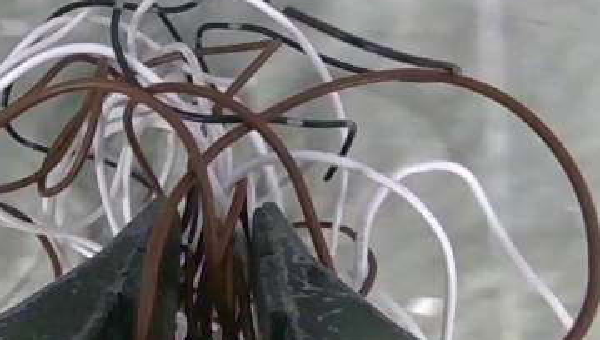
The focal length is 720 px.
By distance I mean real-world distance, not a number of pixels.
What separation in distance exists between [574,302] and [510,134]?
0.07 m

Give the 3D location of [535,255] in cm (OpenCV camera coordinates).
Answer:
(7.3, 2.6, 23.3)

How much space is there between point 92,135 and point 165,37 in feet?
0.10

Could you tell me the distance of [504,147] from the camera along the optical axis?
0.711ft

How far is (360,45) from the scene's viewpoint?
195mm

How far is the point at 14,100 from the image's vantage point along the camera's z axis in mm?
170

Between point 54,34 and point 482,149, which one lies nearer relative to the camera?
point 54,34

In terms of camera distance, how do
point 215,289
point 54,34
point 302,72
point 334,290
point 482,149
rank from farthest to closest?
1. point 482,149
2. point 302,72
3. point 54,34
4. point 215,289
5. point 334,290

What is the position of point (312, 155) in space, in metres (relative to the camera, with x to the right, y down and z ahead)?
(0.003, -0.004, 0.200)

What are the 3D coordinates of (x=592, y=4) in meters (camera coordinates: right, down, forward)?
(0.083, -0.047, 0.208)

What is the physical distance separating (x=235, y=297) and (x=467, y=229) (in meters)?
0.11

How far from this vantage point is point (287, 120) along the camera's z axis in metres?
0.20

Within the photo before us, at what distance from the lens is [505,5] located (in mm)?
201

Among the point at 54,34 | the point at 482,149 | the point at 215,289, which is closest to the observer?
the point at 215,289

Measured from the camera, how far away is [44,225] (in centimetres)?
18.8

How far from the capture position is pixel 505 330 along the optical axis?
24.0 cm

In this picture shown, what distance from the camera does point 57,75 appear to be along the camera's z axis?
0.591 feet

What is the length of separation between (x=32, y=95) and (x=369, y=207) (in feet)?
0.32

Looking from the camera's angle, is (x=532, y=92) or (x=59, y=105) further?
(x=532, y=92)

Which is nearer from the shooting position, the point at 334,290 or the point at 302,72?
the point at 334,290

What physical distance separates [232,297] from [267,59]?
2.87 inches

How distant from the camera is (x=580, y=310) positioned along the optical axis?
242mm

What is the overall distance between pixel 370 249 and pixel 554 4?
87 millimetres
